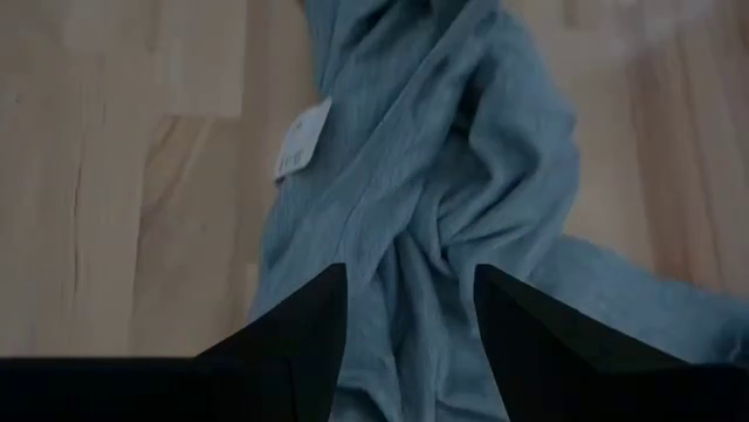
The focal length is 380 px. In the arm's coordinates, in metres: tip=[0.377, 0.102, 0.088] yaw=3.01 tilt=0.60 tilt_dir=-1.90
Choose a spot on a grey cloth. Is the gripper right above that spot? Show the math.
Grey cloth: at (430, 194)
Going straight down, the gripper lands at: (381, 285)
Error right in the image ≈ 0.021 m
Error up in the image ≈ 0.040 m
Image right, in the arm's axes = (cos(yaw), sin(yaw)) = (cos(3.01), sin(3.01)) = (-0.991, 0.131)
Image up, in the arm's axes = (-sin(yaw), cos(yaw)) = (-0.131, -0.991)
Move = error right × image right + error up × image up = 0.021 × (-0.991, 0.131) + 0.040 × (-0.131, -0.991) = (-0.026, -0.037) m
New position = tip + move = (0.377, 0.102) + (-0.026, -0.037) = (0.351, 0.065) m
Distance to move = √((-0.026)² + (-0.037)²) = 0.045 m
Lined up (within 0.02 m)? 0.045 ≥ 0.02, so no
